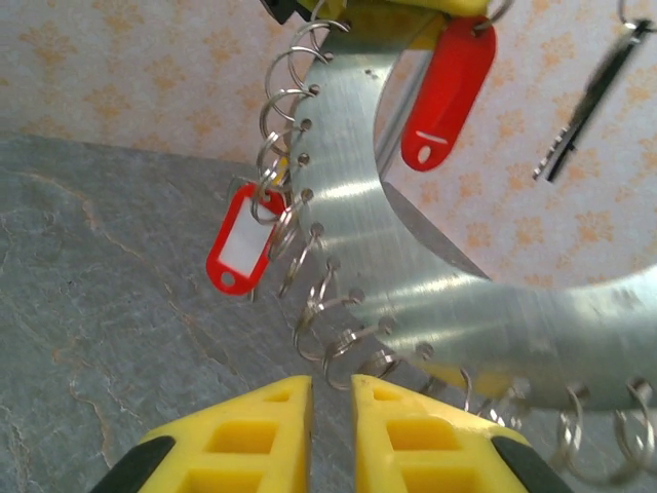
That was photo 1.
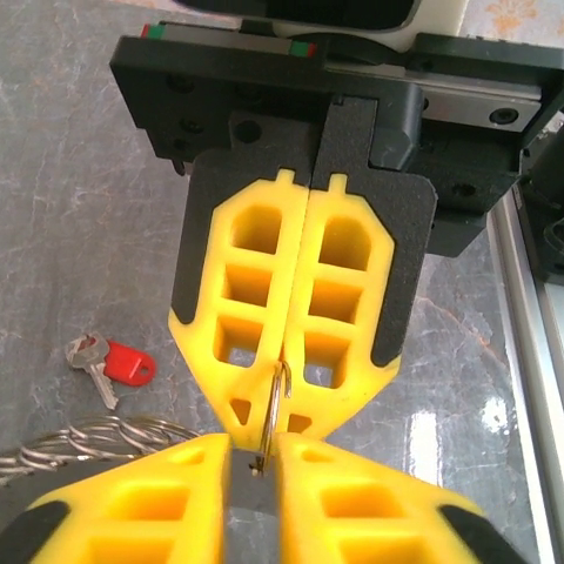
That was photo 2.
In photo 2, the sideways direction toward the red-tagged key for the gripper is left.
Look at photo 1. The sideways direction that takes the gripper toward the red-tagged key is right.
